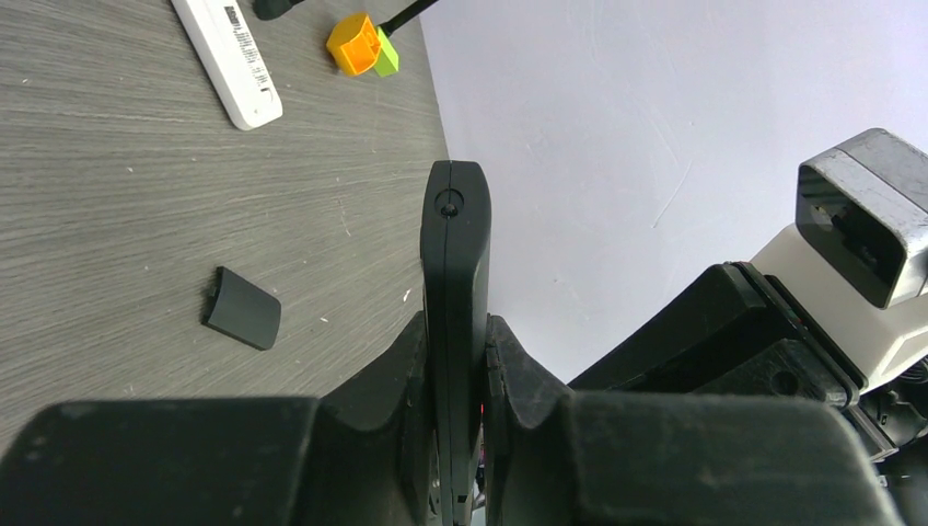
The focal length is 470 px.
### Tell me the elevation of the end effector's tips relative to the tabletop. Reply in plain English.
The drop is 18.3 cm.

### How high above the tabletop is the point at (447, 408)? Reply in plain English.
It's 19.4 cm up.

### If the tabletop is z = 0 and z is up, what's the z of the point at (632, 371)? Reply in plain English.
Its height is 23.3 cm.

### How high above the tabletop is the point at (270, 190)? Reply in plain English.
Its height is 0.0 cm.

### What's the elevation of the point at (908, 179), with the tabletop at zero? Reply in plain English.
Its height is 31.4 cm.

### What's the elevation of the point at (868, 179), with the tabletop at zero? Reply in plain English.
Its height is 30.6 cm.

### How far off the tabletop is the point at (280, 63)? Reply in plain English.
It's 0.0 cm up.

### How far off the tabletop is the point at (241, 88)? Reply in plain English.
Its height is 1.9 cm.

